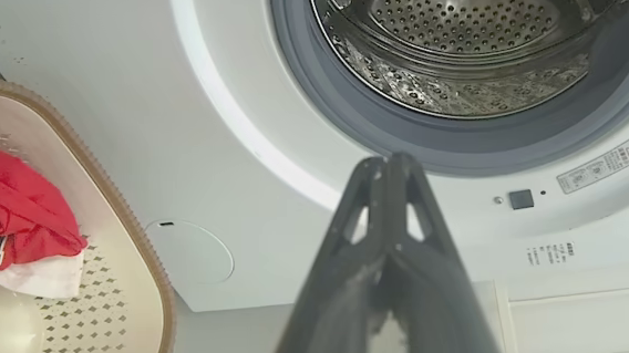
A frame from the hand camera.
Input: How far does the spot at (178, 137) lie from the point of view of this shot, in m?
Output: 0.570m, roughly.
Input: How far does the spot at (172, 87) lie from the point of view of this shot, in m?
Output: 0.530m, roughly.
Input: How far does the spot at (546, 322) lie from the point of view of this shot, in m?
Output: 1.850m, roughly.
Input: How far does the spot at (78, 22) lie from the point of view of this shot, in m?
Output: 0.512m, roughly.
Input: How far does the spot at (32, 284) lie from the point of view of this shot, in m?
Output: 0.525m, roughly.
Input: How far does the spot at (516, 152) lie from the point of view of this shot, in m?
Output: 0.505m, roughly.
